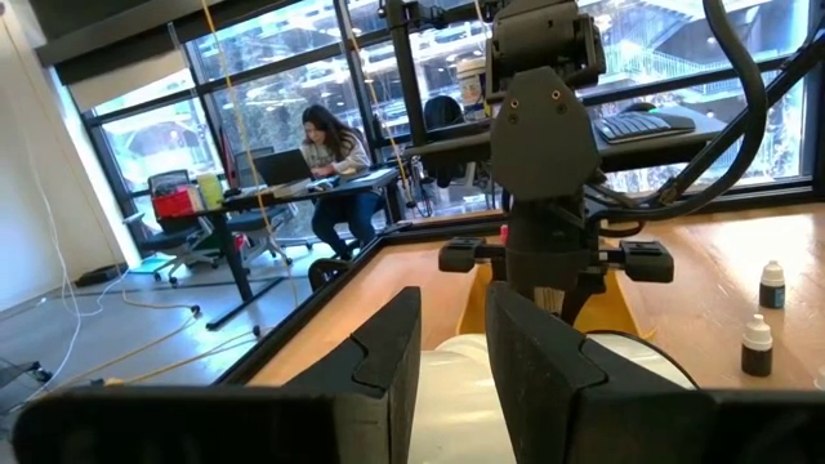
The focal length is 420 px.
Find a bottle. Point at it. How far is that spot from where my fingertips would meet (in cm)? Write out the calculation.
Where the fingertips would meet: at (454, 309), depth ≈ 11.0 cm
Bottle: at (757, 340), depth ≈ 34.8 cm
Forward = object depth − fingertip depth = 34.8 − 11.0 = 23.8 cm
Right of the fingertips ≈ 27.9 cm
Down from the fingertips ≈ 7.0 cm
Distance = √(forward² + right² + down²) = √(23.8² + 27.9² + 7.0²) = 37.3 cm
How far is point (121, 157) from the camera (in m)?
4.120
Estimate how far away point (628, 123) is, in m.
1.373
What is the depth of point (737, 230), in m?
0.649
